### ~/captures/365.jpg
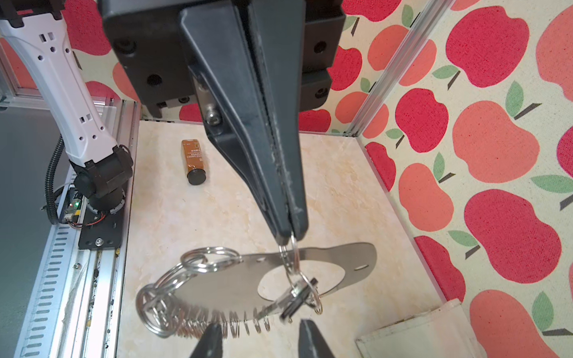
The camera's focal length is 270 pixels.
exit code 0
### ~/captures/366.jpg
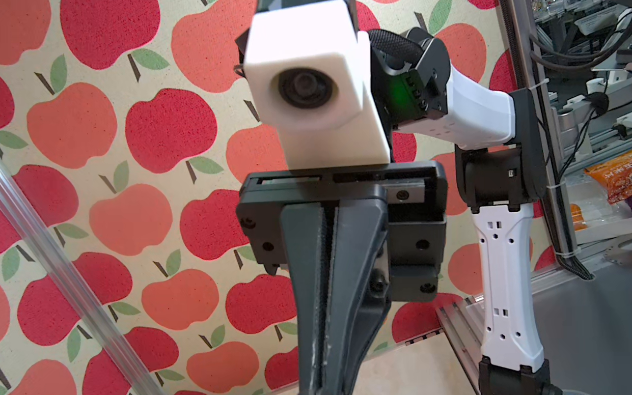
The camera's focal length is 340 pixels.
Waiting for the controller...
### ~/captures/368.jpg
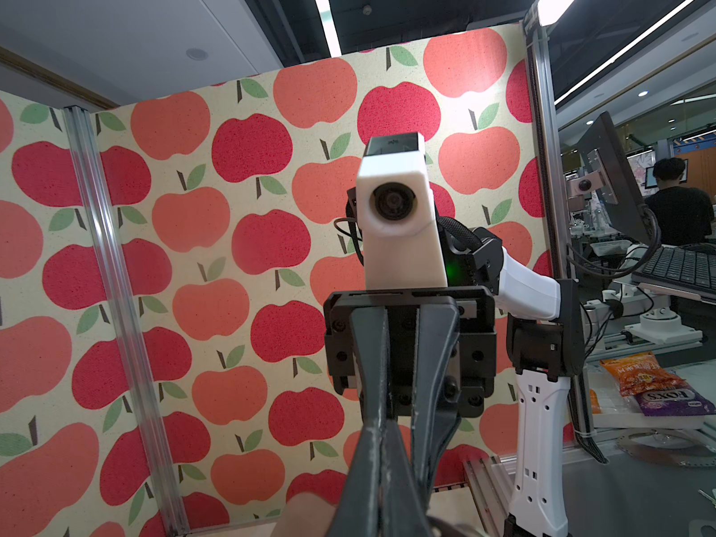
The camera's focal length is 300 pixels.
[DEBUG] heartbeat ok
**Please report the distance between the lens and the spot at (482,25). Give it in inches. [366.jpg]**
25.0 inches.

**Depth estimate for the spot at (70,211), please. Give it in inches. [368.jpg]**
27.1 inches.

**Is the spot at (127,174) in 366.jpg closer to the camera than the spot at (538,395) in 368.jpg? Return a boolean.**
False

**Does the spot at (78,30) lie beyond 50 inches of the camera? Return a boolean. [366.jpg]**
False

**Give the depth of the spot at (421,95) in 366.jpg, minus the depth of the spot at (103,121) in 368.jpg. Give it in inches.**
-17.9 inches.

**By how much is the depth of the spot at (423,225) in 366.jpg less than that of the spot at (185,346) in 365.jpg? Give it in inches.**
10.4 inches.

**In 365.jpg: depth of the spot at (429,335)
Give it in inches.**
19.8 inches.

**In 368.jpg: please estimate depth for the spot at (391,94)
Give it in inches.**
26.3 inches.

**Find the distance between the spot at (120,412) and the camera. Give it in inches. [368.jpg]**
28.3 inches.

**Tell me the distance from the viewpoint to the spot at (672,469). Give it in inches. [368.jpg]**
23.0 inches.

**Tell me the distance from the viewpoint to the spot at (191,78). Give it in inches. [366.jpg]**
25.5 inches.

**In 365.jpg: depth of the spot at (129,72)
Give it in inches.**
4.1 inches.

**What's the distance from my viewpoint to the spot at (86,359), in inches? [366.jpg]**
29.1 inches.

